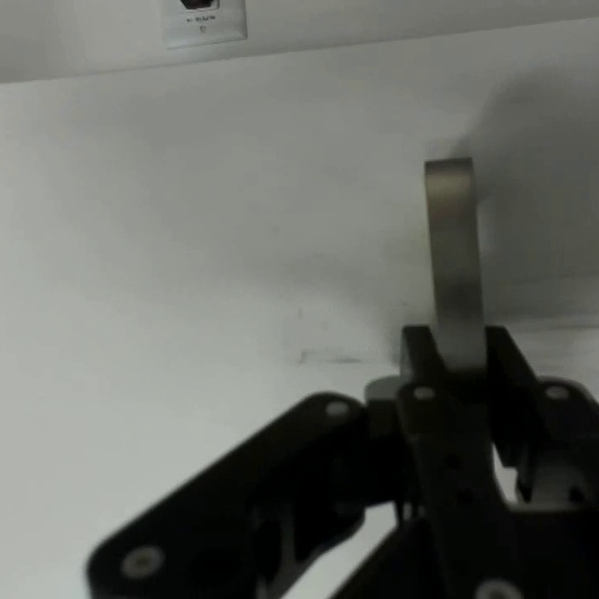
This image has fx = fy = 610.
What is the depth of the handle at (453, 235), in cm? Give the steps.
Physical size: about 5.1 cm
Edge pixels: (449, 159), (462, 368)
Size in pixels = sqrt((462 - 449)^2 + (368 - 159)^2) = 209 px
Distance = focal length * physical size / size in pixels = 610 * 5.1 / 209 = 14.9 cm
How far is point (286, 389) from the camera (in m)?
0.195
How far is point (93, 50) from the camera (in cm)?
53.9
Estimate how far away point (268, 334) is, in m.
0.195
